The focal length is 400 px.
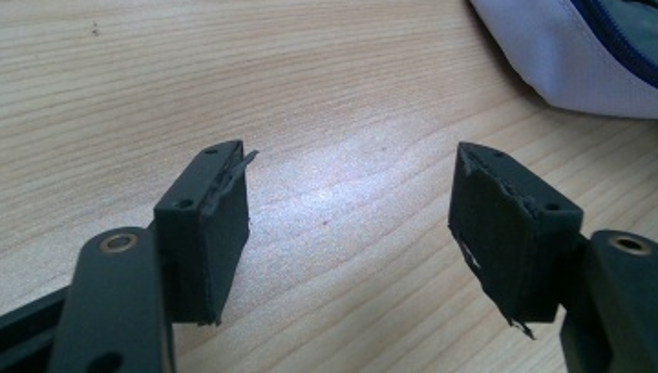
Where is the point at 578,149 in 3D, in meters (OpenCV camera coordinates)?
(0.115, -0.017, 0.183)

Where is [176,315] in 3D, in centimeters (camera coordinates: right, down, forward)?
(-3.0, 2.5, 7.7)

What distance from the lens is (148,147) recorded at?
12.4 cm

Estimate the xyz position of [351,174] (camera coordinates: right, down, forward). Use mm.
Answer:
(8, -4, 141)

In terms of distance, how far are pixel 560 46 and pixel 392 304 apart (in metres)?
0.13

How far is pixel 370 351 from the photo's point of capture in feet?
0.38

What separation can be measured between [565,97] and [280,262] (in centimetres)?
14.5

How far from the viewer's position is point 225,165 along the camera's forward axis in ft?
0.28

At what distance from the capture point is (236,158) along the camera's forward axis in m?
0.09

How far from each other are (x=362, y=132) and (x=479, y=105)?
0.06 m

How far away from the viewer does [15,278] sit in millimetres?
99

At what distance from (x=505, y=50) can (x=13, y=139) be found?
7.78 inches

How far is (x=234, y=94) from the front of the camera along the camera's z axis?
0.465 ft

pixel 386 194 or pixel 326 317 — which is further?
pixel 386 194

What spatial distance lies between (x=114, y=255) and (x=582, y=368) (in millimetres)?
81

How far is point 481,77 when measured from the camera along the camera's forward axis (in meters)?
0.19

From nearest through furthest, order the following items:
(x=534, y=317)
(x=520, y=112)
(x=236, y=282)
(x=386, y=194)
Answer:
(x=534, y=317)
(x=236, y=282)
(x=386, y=194)
(x=520, y=112)

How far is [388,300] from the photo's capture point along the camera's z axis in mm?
124

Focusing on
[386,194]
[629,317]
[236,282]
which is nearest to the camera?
[629,317]

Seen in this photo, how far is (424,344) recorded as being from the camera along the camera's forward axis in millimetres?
121

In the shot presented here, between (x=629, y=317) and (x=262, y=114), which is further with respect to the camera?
(x=262, y=114)

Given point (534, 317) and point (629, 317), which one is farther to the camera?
point (534, 317)

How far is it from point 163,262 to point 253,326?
4.5 cm
